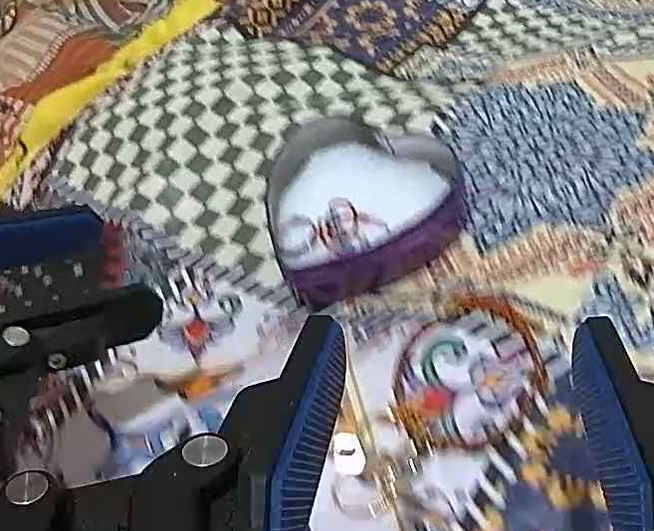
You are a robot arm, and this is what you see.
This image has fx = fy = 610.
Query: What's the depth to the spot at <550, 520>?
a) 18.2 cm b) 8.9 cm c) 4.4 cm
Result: a
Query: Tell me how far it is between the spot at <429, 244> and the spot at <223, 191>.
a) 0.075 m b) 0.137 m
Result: b
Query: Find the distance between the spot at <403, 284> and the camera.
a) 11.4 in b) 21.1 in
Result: a
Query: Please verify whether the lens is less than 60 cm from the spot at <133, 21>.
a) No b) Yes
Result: a
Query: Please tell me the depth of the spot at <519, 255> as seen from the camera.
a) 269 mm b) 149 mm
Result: a
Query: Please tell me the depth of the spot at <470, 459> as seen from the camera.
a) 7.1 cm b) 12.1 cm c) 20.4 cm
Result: c
